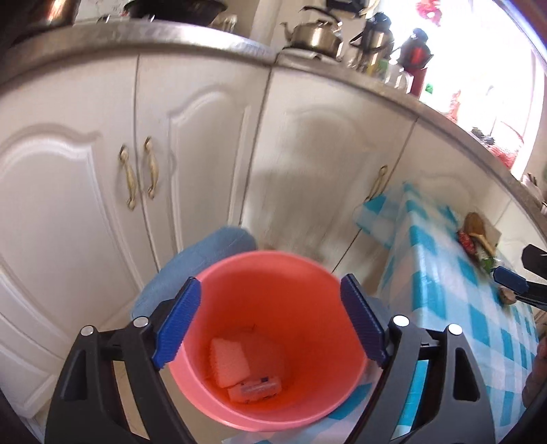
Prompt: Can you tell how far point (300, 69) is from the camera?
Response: 17.7 inches.

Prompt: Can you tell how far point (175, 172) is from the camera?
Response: 16.5 inches.

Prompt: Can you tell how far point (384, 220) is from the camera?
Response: 20.0 inches.

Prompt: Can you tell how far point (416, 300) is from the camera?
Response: 6.3 inches.

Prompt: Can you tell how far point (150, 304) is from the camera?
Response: 8.7 inches.

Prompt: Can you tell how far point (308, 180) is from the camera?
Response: 24.7 inches.

